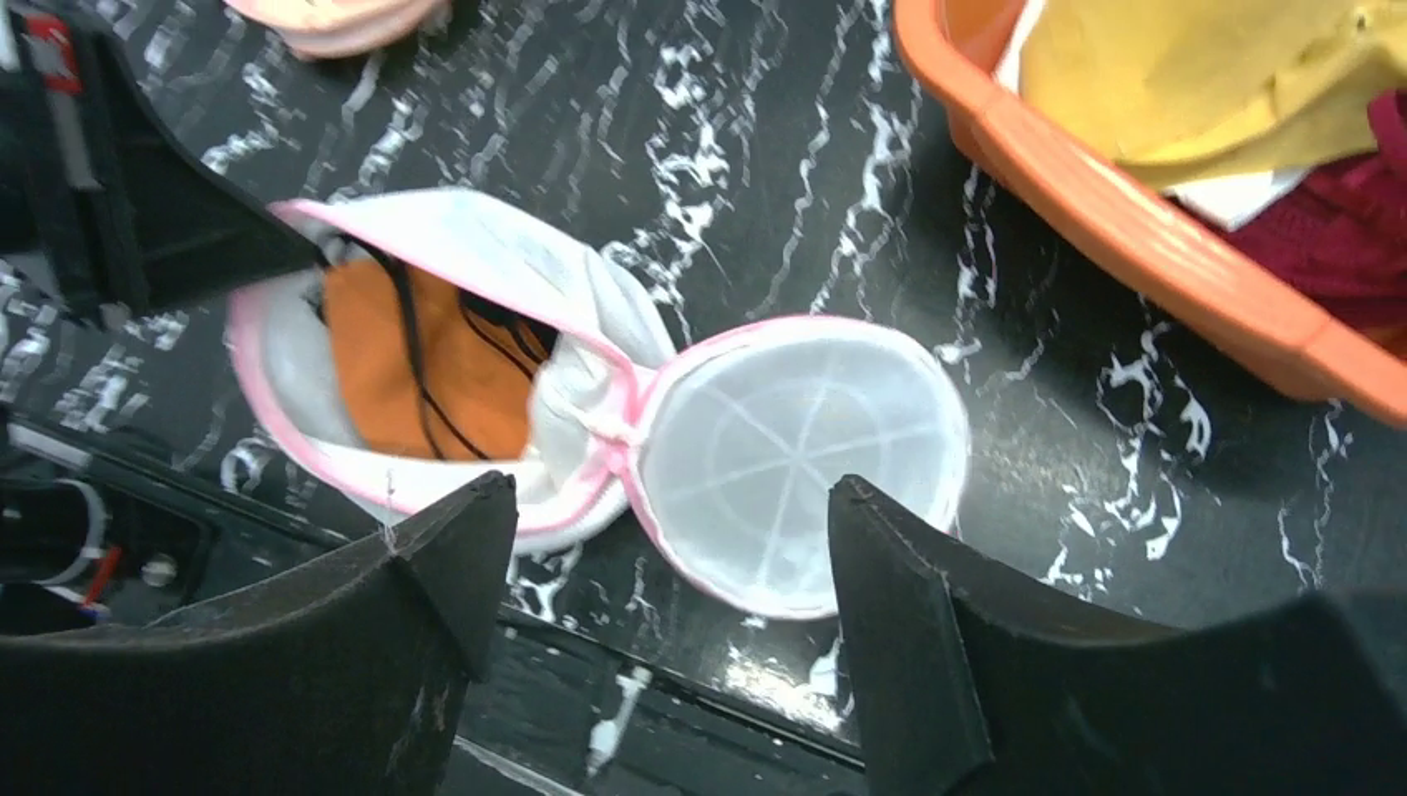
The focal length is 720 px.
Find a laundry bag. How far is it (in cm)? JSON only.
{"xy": [525, 344], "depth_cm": 36.8}
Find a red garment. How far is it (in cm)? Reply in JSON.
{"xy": [1326, 239], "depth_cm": 30.0}
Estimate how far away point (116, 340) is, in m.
0.491
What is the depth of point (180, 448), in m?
0.461
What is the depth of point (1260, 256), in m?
0.315
